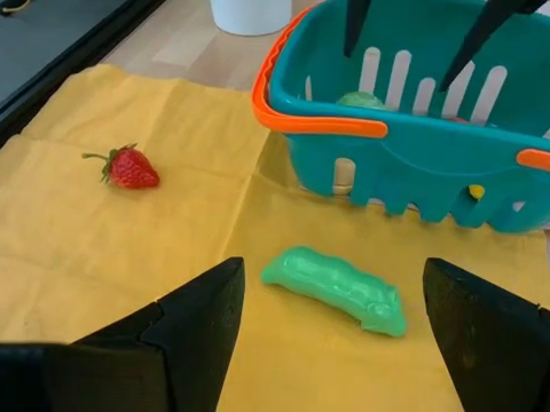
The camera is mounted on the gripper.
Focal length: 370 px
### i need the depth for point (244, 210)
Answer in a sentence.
Measured from the camera, point (244, 210) is 271 mm away.

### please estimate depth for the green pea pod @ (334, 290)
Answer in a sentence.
The camera sees the green pea pod @ (334, 290) at a depth of 210 mm.

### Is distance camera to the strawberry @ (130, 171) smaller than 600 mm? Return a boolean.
True

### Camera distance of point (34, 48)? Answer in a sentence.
The z-distance from the camera to point (34, 48) is 1994 mm.

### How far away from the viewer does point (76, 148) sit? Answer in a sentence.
The image puts point (76, 148) at a depth of 319 mm.

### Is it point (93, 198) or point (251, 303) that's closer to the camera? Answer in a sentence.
Out of point (93, 198) and point (251, 303), closest to the camera is point (251, 303).

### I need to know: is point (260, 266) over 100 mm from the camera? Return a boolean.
True

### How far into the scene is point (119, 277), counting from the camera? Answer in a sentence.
Along the camera's viewing axis, point (119, 277) is 243 mm out.

